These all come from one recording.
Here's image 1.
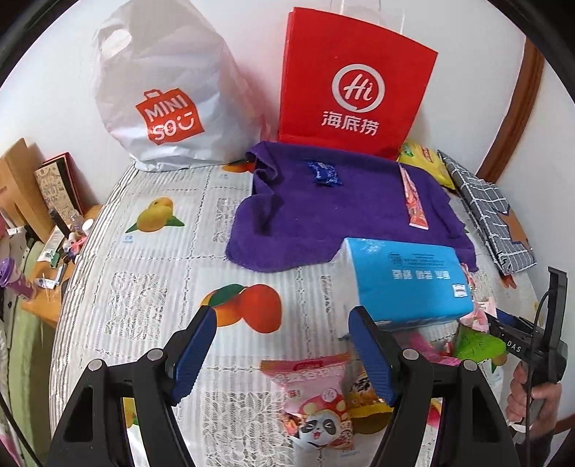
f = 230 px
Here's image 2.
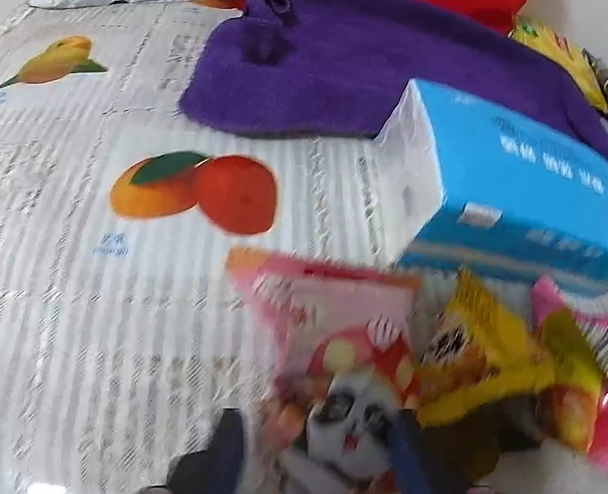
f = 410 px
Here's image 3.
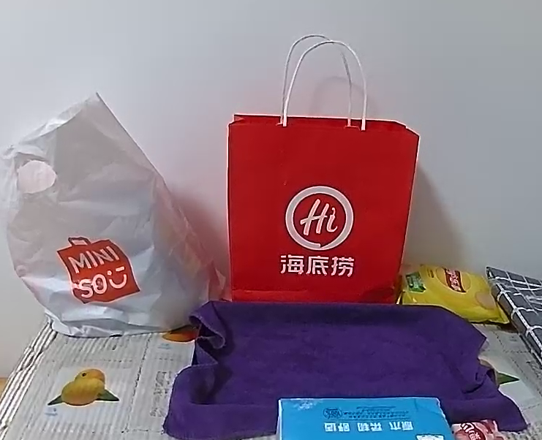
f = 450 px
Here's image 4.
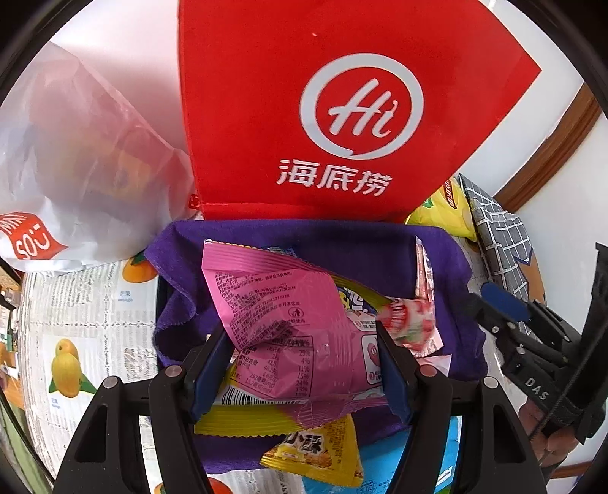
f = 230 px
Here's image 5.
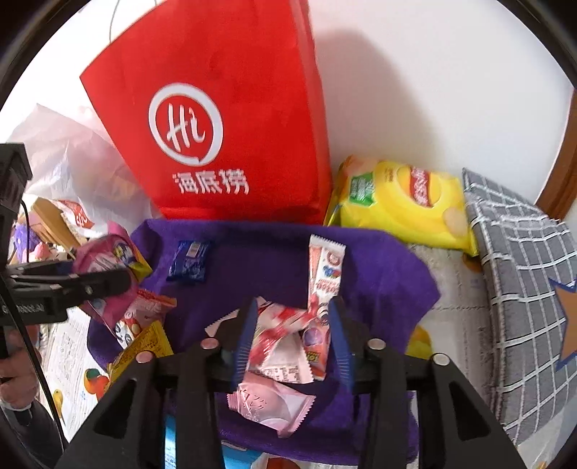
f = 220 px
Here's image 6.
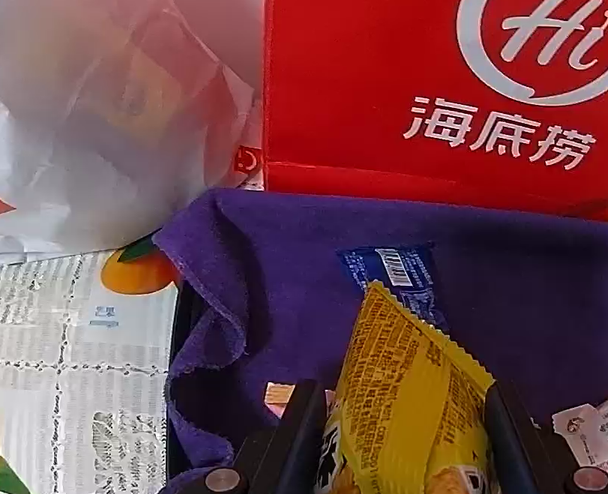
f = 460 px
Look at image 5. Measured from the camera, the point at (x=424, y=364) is 2.5 in away.
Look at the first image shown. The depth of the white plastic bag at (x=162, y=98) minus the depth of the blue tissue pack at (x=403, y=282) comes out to 2.0 in.
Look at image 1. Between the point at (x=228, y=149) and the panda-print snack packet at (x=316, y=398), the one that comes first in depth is the panda-print snack packet at (x=316, y=398).
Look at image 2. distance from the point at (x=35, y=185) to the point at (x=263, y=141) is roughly 5.0 in
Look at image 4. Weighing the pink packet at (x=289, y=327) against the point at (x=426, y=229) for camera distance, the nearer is the pink packet at (x=289, y=327).
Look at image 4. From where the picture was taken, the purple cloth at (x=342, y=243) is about 9.8 in away.
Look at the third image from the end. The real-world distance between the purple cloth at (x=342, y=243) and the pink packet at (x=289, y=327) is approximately 6.7 in.
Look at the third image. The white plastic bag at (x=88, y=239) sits 20.1 in from the camera.
